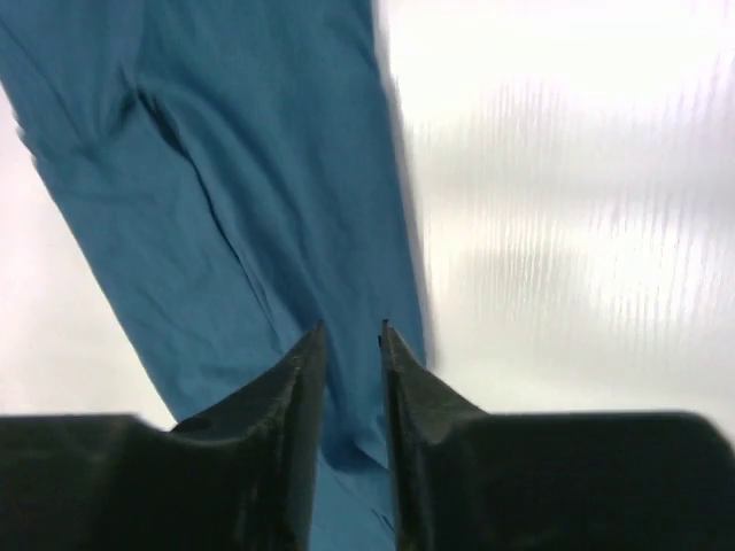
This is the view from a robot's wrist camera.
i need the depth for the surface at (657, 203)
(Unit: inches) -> 7.6 inches
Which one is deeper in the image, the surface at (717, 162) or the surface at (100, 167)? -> the surface at (100, 167)
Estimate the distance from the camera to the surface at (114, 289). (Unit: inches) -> 12.3 inches
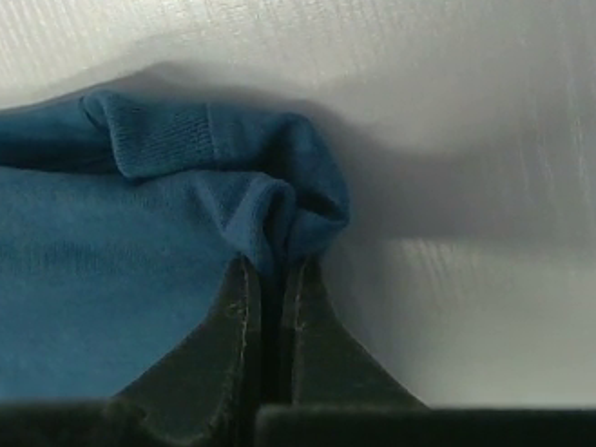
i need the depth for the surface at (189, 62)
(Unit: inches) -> 6.1 inches
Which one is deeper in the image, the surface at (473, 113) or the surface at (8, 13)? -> the surface at (8, 13)
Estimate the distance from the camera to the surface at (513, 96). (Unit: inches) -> 5.2 inches
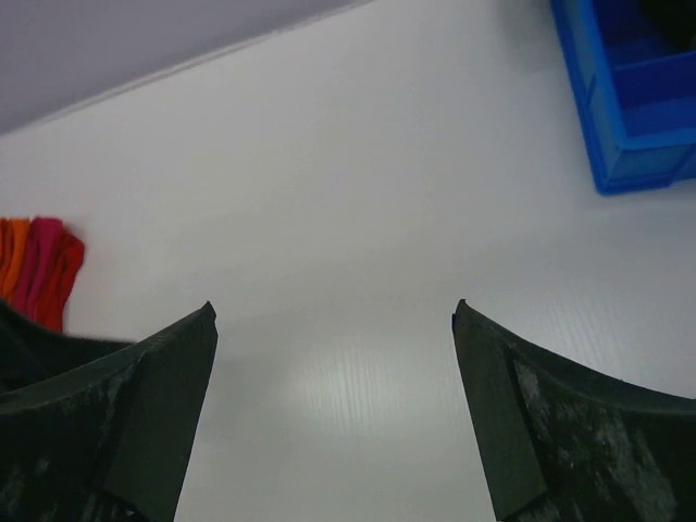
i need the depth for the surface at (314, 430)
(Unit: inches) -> 15.4 inches
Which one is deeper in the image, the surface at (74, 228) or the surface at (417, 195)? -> the surface at (74, 228)
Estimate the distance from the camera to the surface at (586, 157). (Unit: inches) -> 15.5 inches
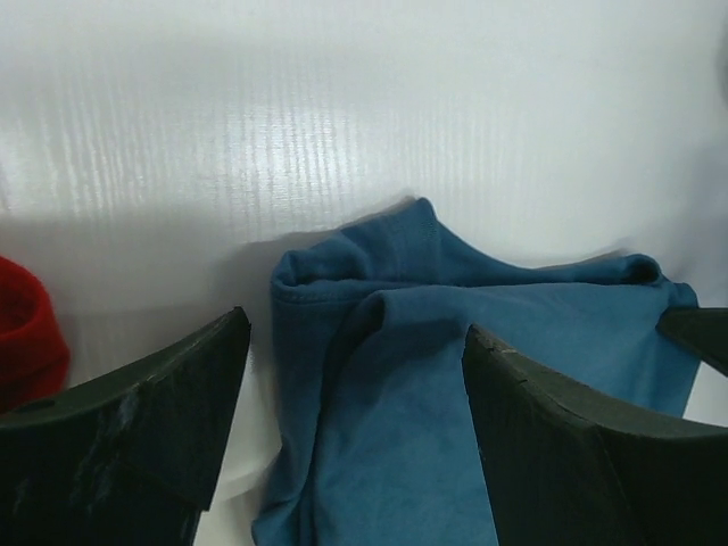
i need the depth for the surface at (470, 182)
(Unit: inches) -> 7.5 inches
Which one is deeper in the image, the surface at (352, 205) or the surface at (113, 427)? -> the surface at (352, 205)
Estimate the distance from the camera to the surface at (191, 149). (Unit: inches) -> 5.2 inches
